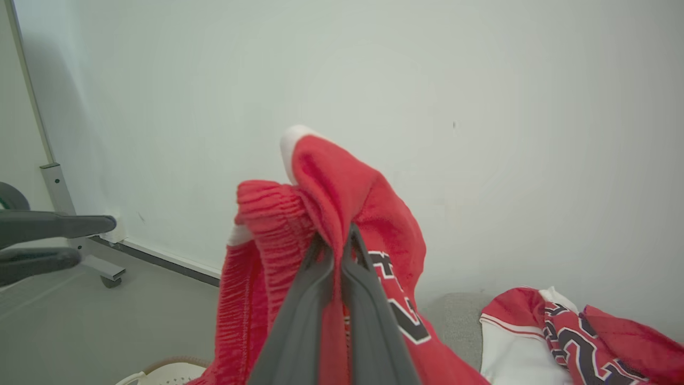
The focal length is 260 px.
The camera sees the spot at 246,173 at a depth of 65.6cm.
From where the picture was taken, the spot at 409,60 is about 45.2cm away.
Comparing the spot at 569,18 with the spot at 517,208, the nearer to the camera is the spot at 569,18.
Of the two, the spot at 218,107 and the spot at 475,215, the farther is the spot at 218,107.
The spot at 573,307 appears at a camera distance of 32.9cm.
